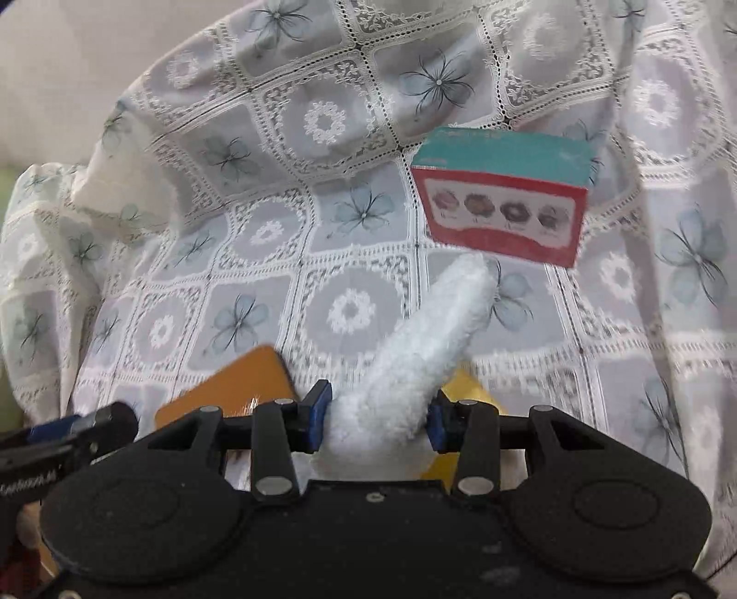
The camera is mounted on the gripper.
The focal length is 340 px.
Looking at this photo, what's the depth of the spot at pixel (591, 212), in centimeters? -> 27.3 centimeters
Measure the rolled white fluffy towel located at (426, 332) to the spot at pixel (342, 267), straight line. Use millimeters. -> 245 millimeters
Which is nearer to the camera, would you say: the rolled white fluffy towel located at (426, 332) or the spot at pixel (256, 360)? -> The rolled white fluffy towel located at (426, 332)
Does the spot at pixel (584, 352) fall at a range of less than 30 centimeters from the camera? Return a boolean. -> True
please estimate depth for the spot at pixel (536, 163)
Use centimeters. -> 21.5 centimeters
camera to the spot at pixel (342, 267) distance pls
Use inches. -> 13.3 inches
